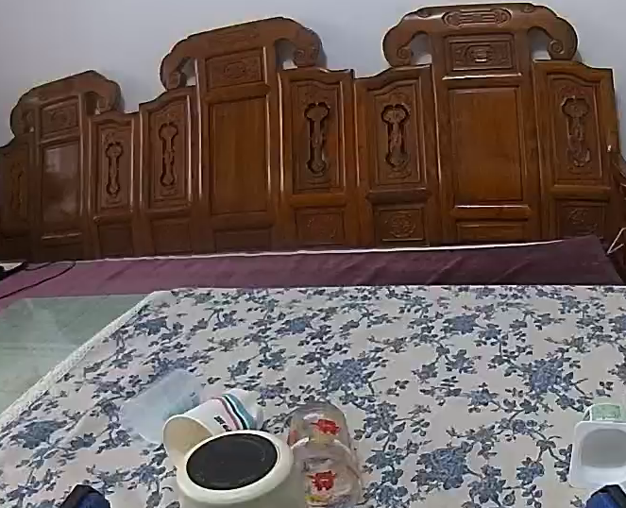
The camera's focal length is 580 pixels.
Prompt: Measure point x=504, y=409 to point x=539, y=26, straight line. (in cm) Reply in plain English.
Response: Measured point to point, point x=504, y=409 and point x=539, y=26 are 119.9 cm apart.

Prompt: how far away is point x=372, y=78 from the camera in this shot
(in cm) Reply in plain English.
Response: Point x=372, y=78 has a depth from the camera of 155.4 cm.

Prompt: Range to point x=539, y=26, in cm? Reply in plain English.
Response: The estimated depth of point x=539, y=26 from the camera is 138.0 cm.

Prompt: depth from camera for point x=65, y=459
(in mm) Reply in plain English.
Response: The z-distance from the camera to point x=65, y=459 is 555 mm.

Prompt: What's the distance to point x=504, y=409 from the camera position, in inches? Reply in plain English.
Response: The camera is separated from point x=504, y=409 by 21.7 in.

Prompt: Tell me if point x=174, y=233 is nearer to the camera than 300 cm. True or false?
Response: True

